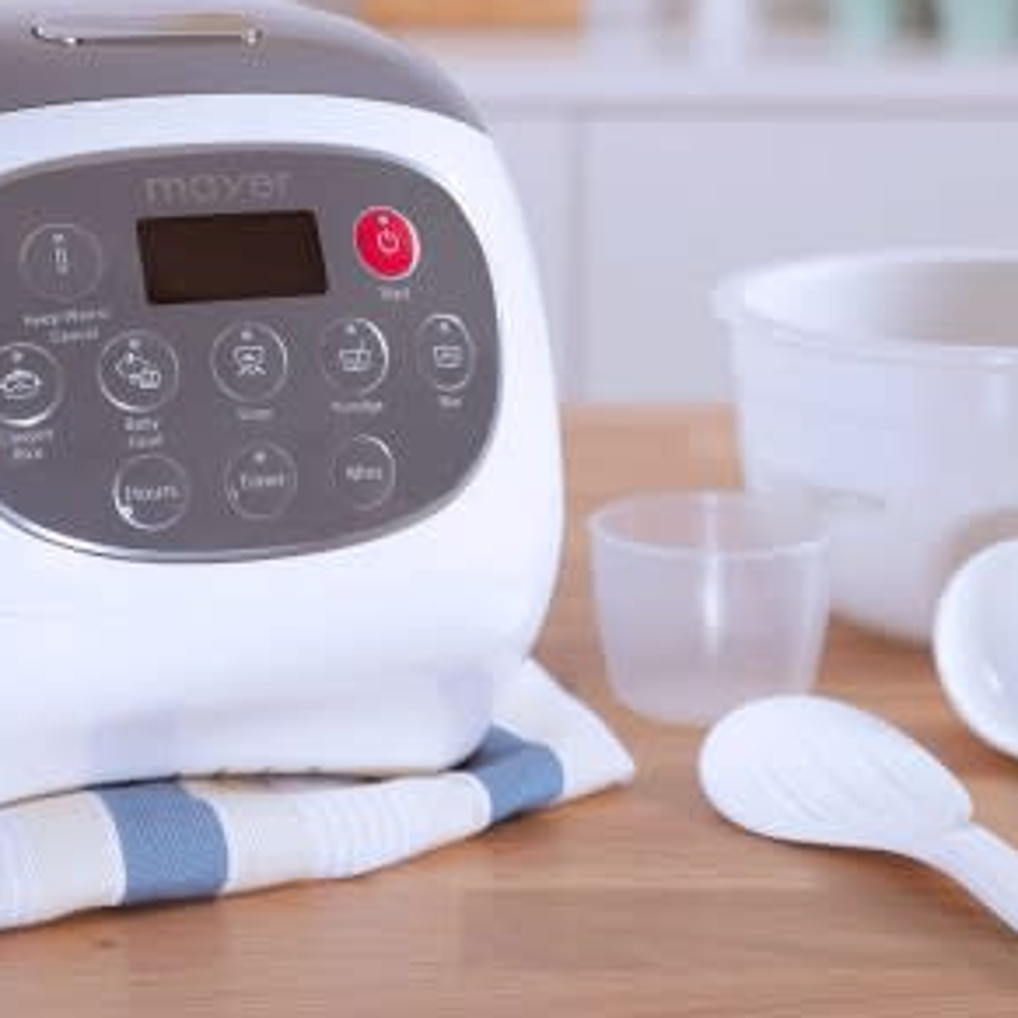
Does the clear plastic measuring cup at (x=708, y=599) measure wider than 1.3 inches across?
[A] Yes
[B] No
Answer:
A
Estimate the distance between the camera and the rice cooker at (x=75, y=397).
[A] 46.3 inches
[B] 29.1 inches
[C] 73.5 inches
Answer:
A
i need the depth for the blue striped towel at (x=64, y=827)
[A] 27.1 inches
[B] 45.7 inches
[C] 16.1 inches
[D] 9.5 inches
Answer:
B
